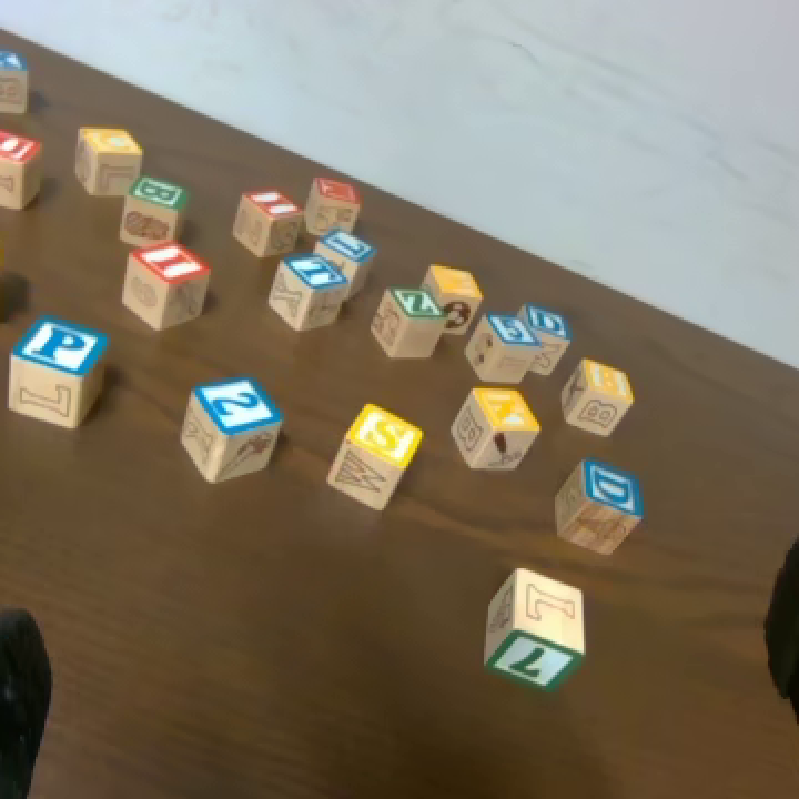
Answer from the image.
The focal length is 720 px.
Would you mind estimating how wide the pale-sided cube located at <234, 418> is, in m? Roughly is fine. About 0.04 metres.
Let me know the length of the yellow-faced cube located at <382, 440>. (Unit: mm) About 40 millimetres.
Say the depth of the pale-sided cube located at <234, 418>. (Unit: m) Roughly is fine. About 0.30 metres.
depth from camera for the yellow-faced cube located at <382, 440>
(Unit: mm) About 319 millimetres.
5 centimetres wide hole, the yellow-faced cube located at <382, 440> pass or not Yes.
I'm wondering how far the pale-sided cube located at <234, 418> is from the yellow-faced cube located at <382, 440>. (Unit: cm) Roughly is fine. About 7 centimetres.
